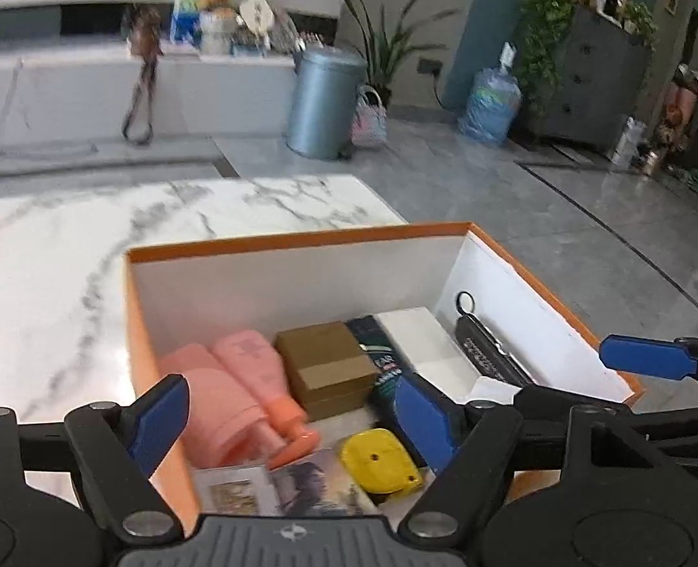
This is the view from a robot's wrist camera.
(1) Looking at this photo, what's the depth of the surface at (227, 288)? Roughly is fine.
Solution: 1ft
(2) How far does the camera sit from the surface at (517, 23)? Roughly is fine.
Solution: 8ft
(3) how far away is the surface at (404, 213) from the camera in this shot
Roughly is fine.
Solution: 5ft
(4) Is the surface at (144, 28) at less than 10ft from the camera?
Solution: Yes
(5) How far from the camera would you say the surface at (607, 90) is? Roughly is fine.
Solution: 9ft
(6) What's the distance from my viewpoint to the surface at (410, 124)? Roughly is fine.
Solution: 8ft
(7) Find the distance between the surface at (457, 65) and the camera. Roughly is fine.
Solution: 8ft
